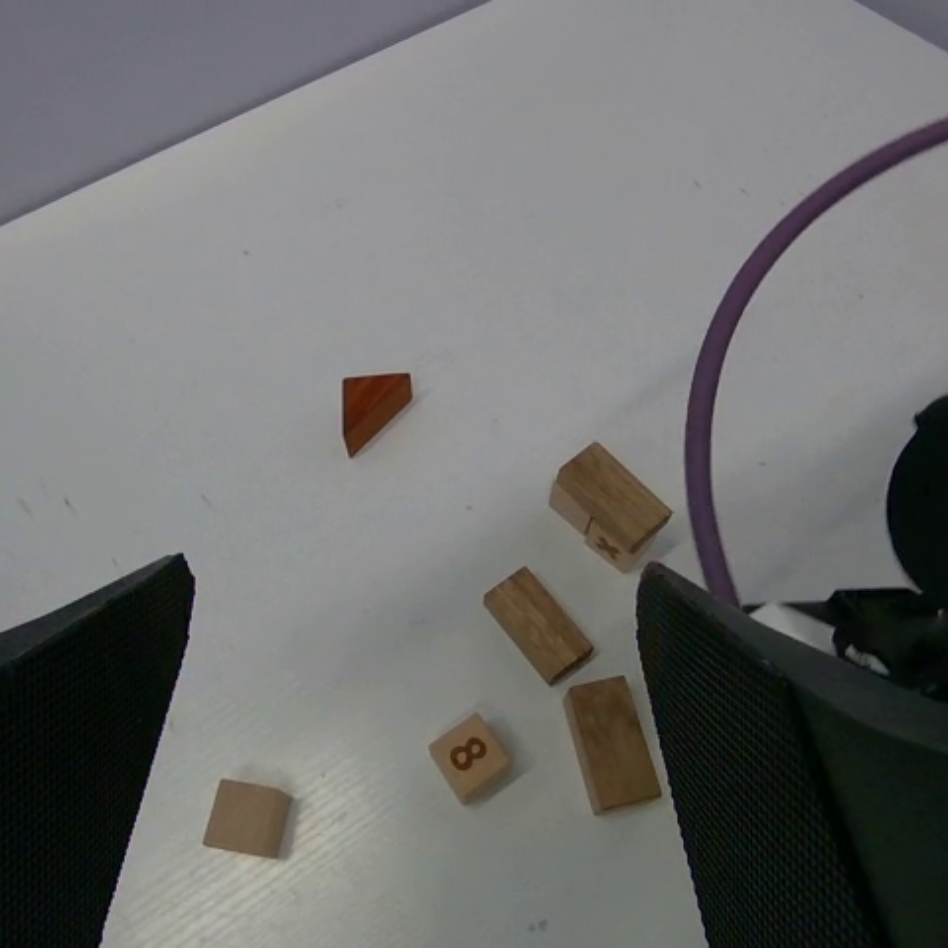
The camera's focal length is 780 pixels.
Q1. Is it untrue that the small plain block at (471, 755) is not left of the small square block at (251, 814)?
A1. no

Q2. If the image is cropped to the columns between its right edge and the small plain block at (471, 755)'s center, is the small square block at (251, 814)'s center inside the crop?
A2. no

